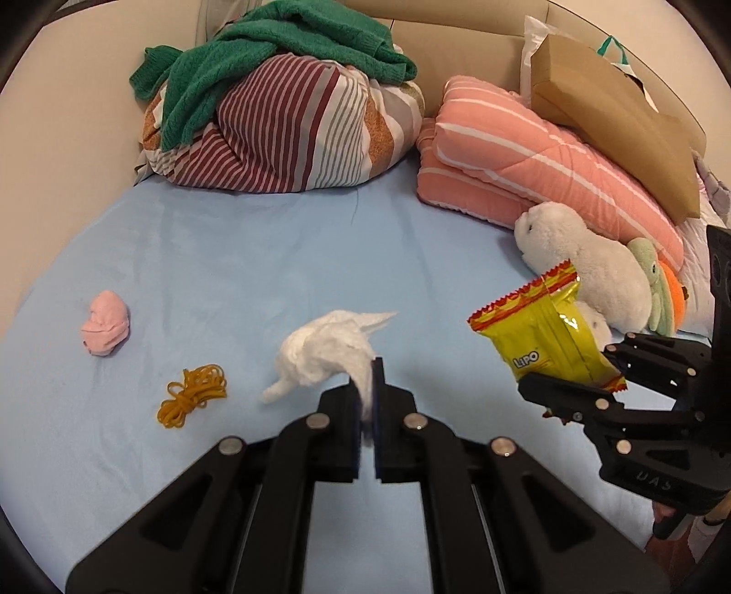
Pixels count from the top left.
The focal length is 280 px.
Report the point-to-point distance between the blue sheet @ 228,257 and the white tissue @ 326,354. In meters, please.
0.256 metres.
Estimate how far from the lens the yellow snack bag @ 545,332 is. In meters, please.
0.118 metres.
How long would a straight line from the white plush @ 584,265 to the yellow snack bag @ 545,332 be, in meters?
0.260 metres.
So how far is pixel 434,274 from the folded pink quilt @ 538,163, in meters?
0.226 metres.
